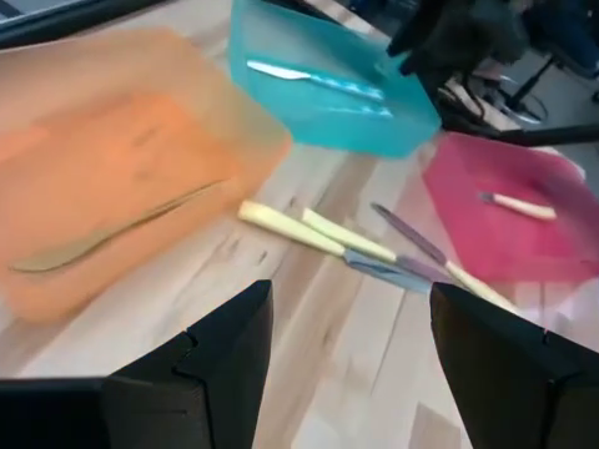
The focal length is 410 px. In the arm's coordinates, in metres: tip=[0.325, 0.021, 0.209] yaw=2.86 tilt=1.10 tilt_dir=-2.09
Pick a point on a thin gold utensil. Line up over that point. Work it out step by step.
Thin gold utensil: at (63, 255)
Where the gripper would land: below the image
Gap right in the image ≈ -0.121 m
Gap up in the image ≈ 0.118 m
Image right, in the arm's axes = (cos(yaw), sin(yaw)) = (cos(2.86), sin(2.86)) = (-0.961, 0.278)
Image up, in the arm's axes = (-sin(yaw), cos(yaw)) = (-0.278, -0.961)
Move = gap right × image right + gap up × image up = -0.121 × (-0.961, 0.278) + 0.118 × (-0.278, -0.961) = (0.083, -0.147) m
New position = tip + move = (0.325, 0.021) + (0.083, -0.147) = (0.408, -0.126) m
Length of the move = √(0.083² + (-0.147)²) = 0.169 m
Lined up before moving (within 0.02 m)? 0.169 ≥ 0.02, so no
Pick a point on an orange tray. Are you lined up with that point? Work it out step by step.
Orange tray: at (117, 125)
Where the gripper would land: below the image
Gap right in the image ≈ -0.126 m
Gap up in the image ≈ 0.267 m
Image right, in the arm's axes = (cos(yaw), sin(yaw)) = (cos(2.86), sin(2.86)) = (-0.961, 0.278)
Image up, in the arm's axes = (-sin(yaw), cos(yaw)) = (-0.278, -0.961)
Move = gap right × image right + gap up × image up = -0.126 × (-0.961, 0.278) + 0.267 × (-0.278, -0.961) = (0.047, -0.292) m
New position = tip + move = (0.325, 0.021) + (0.047, -0.292) = (0.372, -0.271) m
Length of the move = √(0.047² + (-0.292)²) = 0.296 m
Lined up (within 0.02 m)? 0.296 ≥ 0.02, so no
